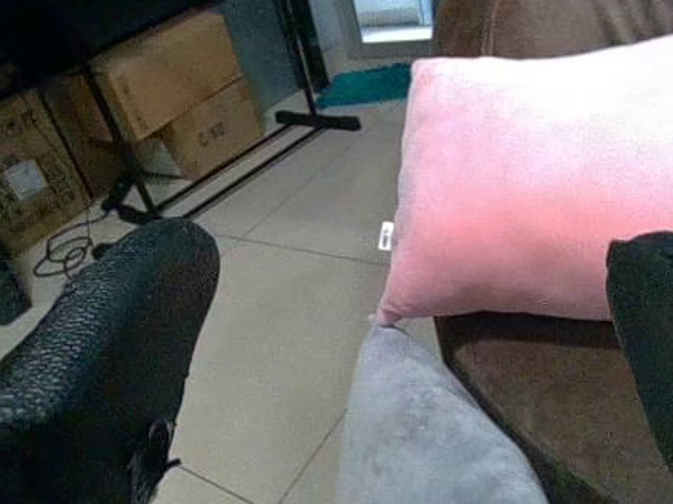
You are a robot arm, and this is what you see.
If I'm looking through this camera, how far away is the surface at 406,179?
[A] 33.6 centimetres
[B] 10.7 centimetres
[C] 59.4 centimetres
[D] 19.0 centimetres
C

If I'm looking through this camera, how far away is the grey pillow at pixel 440,470?
[A] 96.1 centimetres
[B] 46.6 centimetres
[C] 22.6 centimetres
B

If I'm looking through this camera, how far away is the surface at 0,411?
[A] 11.0 centimetres
[B] 19.0 centimetres
[C] 6.4 centimetres
C

If I'm looking through this camera, how far away is the surface at 298,501?
[A] 56.6 centimetres
[B] 21.0 centimetres
[C] 92.9 centimetres
[D] 34.4 centimetres
C

If I'm looking through this camera, how far away is the surface at 475,43?
[A] 64.9 centimetres
[B] 108.3 centimetres
A

If I'm looking through this camera, how far away is the surface at 474,449?
[A] 46.4 centimetres
[B] 83.7 centimetres
A

Range to the surface at 411,503?
[A] 22.3 centimetres
[B] 10.4 centimetres
[C] 48.1 centimetres
C

Kindly provide the distance between the surface at 475,43 and the grey pillow at pixel 440,470.
[A] 43.1 centimetres
[B] 92.2 centimetres
A

